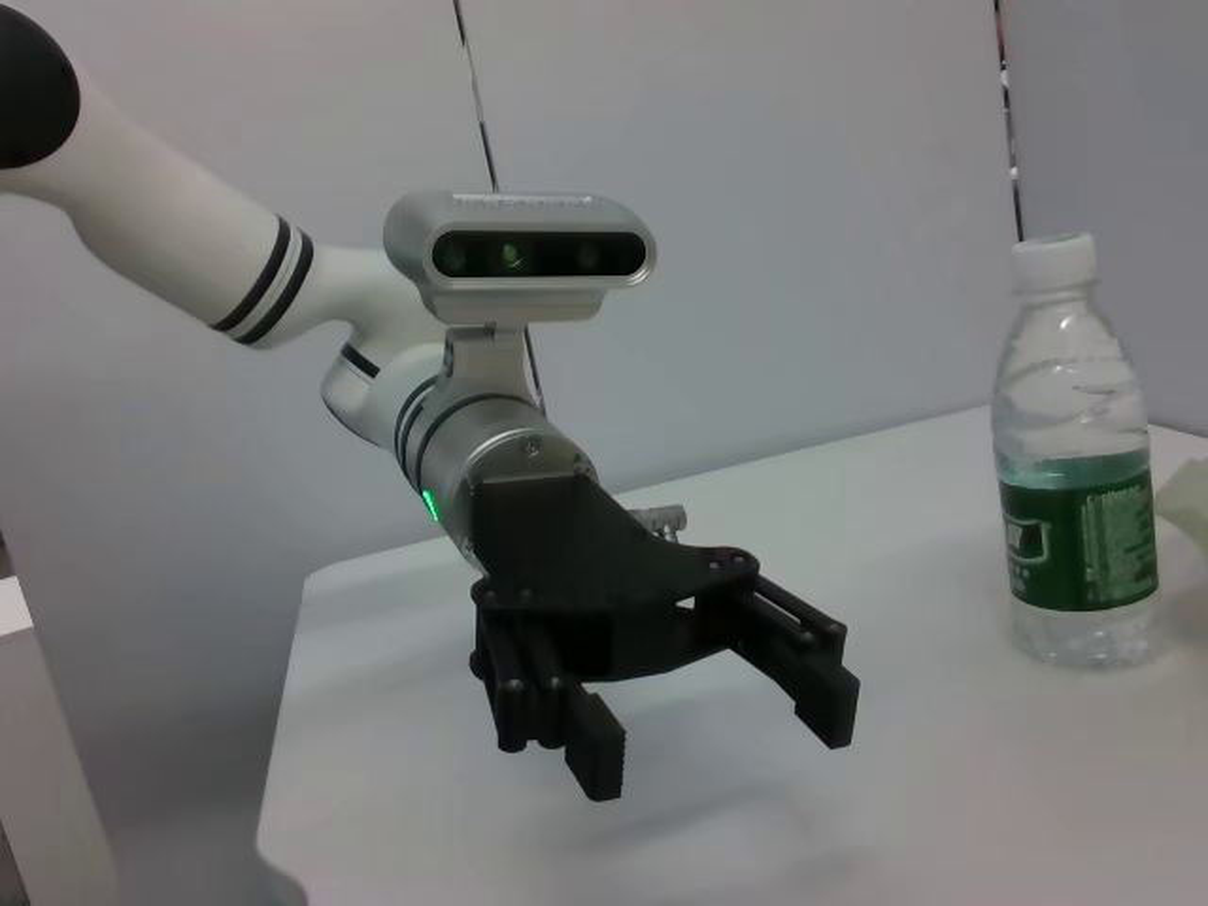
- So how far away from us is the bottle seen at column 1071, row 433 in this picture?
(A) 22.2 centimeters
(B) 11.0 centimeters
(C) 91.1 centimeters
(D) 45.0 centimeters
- D
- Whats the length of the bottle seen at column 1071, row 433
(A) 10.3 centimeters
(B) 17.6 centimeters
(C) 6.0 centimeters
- B
